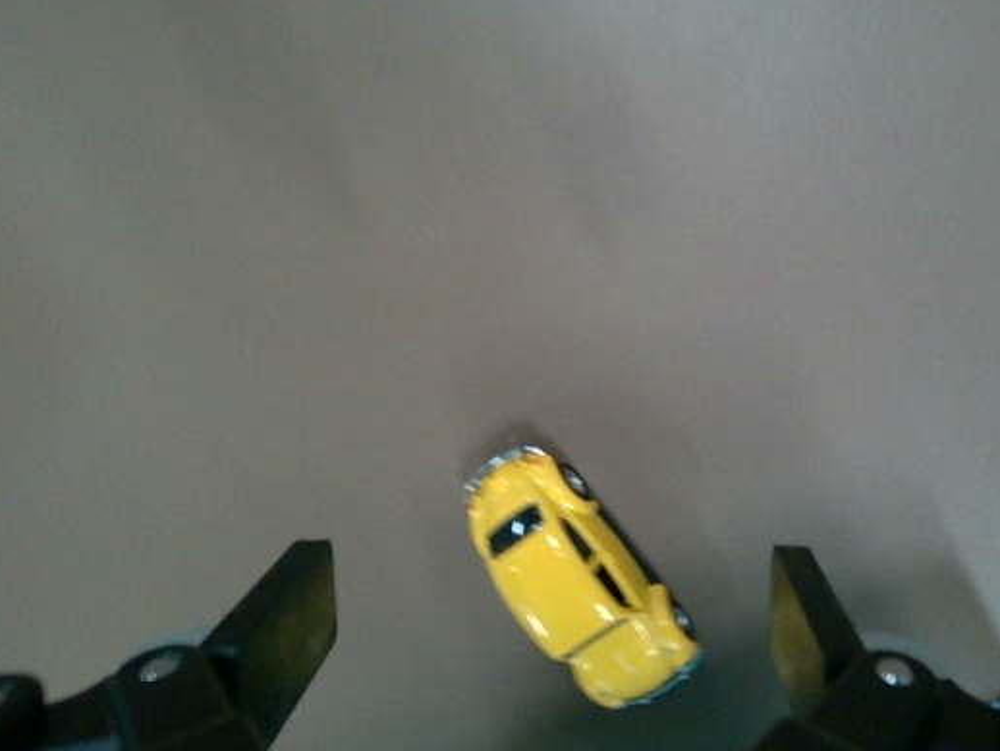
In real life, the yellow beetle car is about 107 mm long.
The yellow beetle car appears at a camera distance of 272 mm.
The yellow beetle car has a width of 49 mm.
